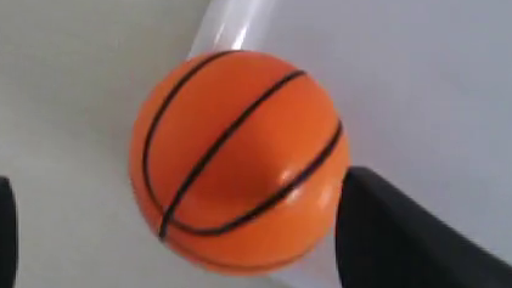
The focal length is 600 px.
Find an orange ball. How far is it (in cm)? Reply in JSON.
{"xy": [238, 161], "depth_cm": 14.2}
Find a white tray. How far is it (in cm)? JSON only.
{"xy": [470, 33], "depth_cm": 18.4}
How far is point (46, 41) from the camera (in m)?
0.222
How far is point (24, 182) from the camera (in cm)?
21.7
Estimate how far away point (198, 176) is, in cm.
14.4
